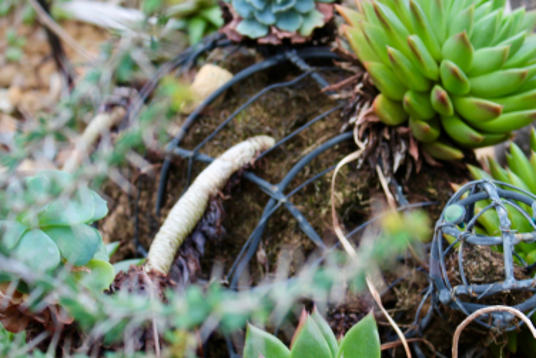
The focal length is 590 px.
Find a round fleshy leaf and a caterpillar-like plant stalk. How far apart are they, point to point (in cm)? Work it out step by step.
Round fleshy leaf: pixel (76, 243), depth: about 32.7 cm
Caterpillar-like plant stalk: pixel (200, 201), depth: about 42.2 cm
Gap across the image: about 4.8 cm
Depth gap = 42.2 - 32.7 = 9.5 cm
Total distance = sqrt(gap across the image^2 + depth gap^2) = sqrt(4.8^2 + 9.5^2) = 10.6 cm
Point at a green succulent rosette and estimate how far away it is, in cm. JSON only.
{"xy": [57, 231], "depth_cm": 32.7}
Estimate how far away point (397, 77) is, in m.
0.42
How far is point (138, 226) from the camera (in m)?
0.51
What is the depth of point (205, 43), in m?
0.54
